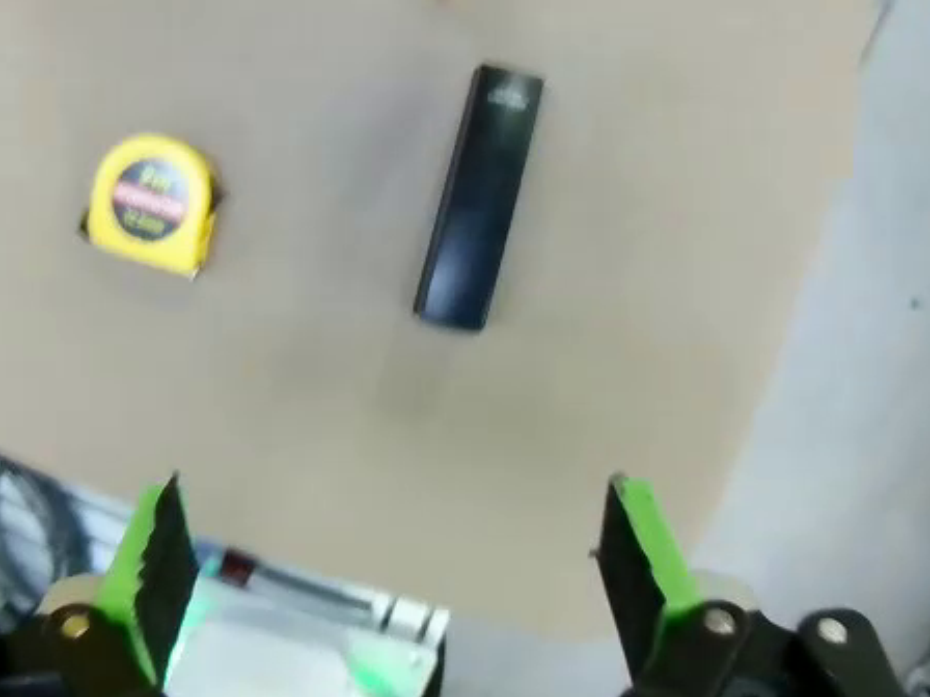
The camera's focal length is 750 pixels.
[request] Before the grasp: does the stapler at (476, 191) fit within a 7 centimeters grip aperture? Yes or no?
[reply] Yes
